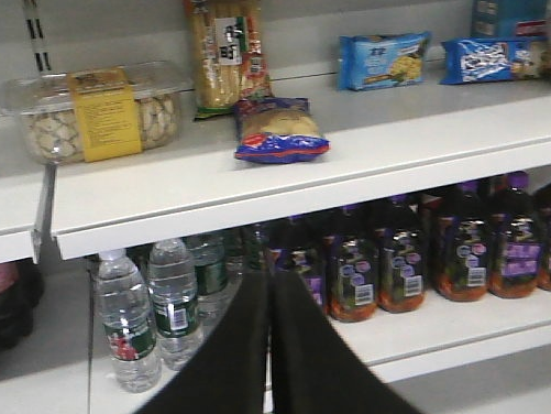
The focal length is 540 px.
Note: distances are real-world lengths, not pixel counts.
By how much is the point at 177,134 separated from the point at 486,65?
0.473 metres

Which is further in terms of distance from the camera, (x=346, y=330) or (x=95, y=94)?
(x=346, y=330)

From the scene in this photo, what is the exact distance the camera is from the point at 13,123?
33.01 inches

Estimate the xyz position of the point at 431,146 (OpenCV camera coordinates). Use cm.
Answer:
(18.3, -7.1, 63.9)

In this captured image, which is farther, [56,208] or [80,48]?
[80,48]

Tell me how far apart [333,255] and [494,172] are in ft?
0.771

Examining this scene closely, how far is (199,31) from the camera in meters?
0.804

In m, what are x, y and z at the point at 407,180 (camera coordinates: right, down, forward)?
(0.144, -0.030, 0.595)

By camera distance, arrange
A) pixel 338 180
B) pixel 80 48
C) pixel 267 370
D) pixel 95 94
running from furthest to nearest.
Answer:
pixel 80 48, pixel 95 94, pixel 338 180, pixel 267 370

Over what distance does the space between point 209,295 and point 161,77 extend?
30.7cm

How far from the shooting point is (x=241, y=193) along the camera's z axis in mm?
544

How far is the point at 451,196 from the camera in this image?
79.8cm

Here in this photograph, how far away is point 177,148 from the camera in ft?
2.403

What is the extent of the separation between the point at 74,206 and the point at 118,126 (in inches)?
5.22

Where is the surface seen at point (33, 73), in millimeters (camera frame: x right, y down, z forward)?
(-371, -205, 824)

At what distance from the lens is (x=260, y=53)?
826mm

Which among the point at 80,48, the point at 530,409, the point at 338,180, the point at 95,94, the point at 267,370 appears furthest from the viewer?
the point at 530,409

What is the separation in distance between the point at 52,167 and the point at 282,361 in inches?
27.22

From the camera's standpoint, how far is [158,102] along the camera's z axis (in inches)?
27.30

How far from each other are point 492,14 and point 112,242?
0.701 m

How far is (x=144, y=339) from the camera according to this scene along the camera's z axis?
72.0 centimetres

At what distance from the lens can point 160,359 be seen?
68.7 cm
